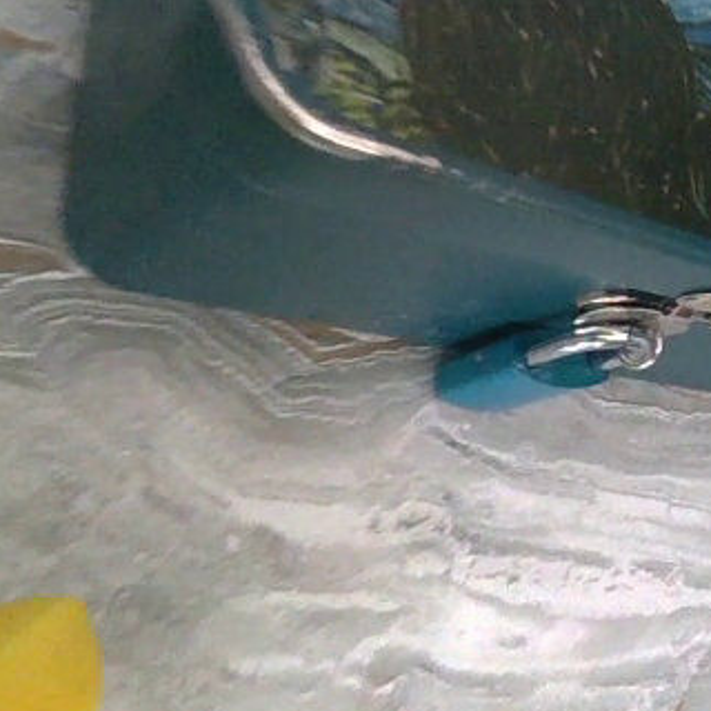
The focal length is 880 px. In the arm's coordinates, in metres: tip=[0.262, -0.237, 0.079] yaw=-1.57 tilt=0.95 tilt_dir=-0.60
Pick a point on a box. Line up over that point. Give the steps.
Box: pixel (638, 29)
Spot straight below the gripper: (238, 622)
Offset right in the image ≈ 0.016 m
Offset up in the image ≈ 0.076 m
Image right, in the arm's axes = (cos(yaw), sin(yaw)) = (cos(-1.57), sin(-1.57)) = (0.001, -1.000)
Image up, in the arm's axes = (-sin(yaw), cos(yaw)) = (1.000, 0.001)
Move = offset right × image right + offset up × image up = 0.016 × (0.001, -1.000) + 0.076 × (1.000, 0.001) = (0.076, -0.016) m
New position = tip + move = (0.262, -0.237) + (0.076, -0.016) = (0.338, -0.253) m
Length of the move = √(0.076² + (-0.016)²) = 0.078 m
Already lined up (within 0.02 m)? 0.078 ≥ 0.02, so no
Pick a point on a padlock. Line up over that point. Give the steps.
Padlock: pixel (516, 367)
Spot straight below the gripper: (238, 622)
Offset right in the image ≈ 0.040 m
Offset up in the image ≈ 0.044 m
Image right, in the arm's axes = (cos(yaw), sin(yaw)) = (cos(-1.57), sin(-1.57)) = (0.001, -1.000)
Image up, in the arm's axes = (-sin(yaw), cos(yaw)) = (1.000, 0.001)
Move = offset right × image right + offset up × image up = 0.040 × (0.001, -1.000) + 0.044 × (1.000, 0.001) = (0.044, -0.040) m
New position = tip + move = (0.262, -0.237) + (0.044, -0.040) = (0.306, -0.277) m
Length of the move = √(0.044² + (-0.040)²) = 0.059 m
Already lined up (within 0.02 m)? 0.059 ≥ 0.02, so no
